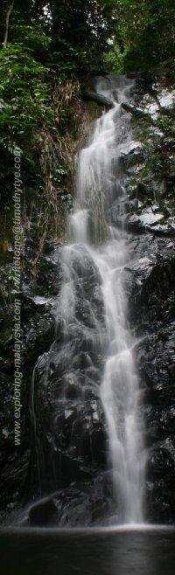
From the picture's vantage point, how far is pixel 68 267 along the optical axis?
6.88 m

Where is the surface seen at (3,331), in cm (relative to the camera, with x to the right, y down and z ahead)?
(-117, 61, 606)

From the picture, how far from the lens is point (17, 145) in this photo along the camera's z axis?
7.54 metres

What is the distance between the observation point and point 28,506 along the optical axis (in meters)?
4.96

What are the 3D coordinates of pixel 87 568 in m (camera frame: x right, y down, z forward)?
(0.00, 1.97, 3.08)

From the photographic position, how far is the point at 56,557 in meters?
3.37

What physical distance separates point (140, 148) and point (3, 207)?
3.06 metres

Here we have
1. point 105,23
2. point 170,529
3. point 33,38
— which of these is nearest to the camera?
point 170,529

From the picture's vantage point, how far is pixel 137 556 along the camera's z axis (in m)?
3.35

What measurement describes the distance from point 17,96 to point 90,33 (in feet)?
18.9

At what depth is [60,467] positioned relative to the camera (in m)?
4.96

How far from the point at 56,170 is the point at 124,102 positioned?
10.7ft

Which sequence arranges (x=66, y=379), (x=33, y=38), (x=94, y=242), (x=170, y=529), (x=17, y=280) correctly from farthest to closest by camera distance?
1. (x=33, y=38)
2. (x=94, y=242)
3. (x=17, y=280)
4. (x=66, y=379)
5. (x=170, y=529)

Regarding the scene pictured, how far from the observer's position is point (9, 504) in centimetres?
506

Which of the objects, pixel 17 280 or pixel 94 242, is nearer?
pixel 17 280

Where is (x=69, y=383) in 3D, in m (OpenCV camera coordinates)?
(-0.22, 1.18, 5.42)

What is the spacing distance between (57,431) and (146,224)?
3.79 m

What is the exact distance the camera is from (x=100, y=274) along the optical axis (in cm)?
693

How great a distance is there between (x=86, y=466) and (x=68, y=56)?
9.68m

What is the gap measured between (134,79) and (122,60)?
145 inches

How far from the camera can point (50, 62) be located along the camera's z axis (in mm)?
10164

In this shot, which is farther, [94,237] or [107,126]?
[107,126]

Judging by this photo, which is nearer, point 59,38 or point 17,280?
point 17,280
